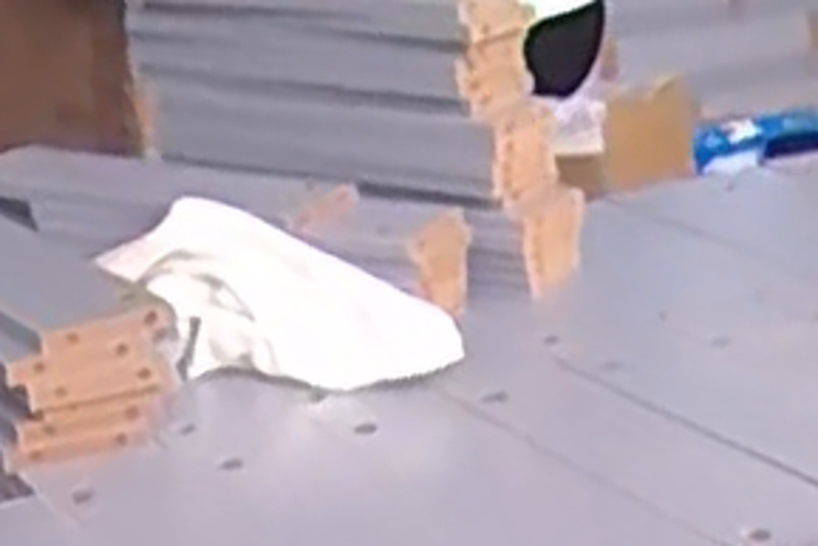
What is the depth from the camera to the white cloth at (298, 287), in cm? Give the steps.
Opposite edges: (95, 259), (464, 354)
Real size across the line of sight ~ 22.6 cm
Apparent size = sqrt((464 - 95)**2 + (354 - 259)**2) = 381 px
Focal length ~ 1850 px
Distance = focal length * real size / apparent size = 1850 * 22.6 / 381 = 109.7 cm
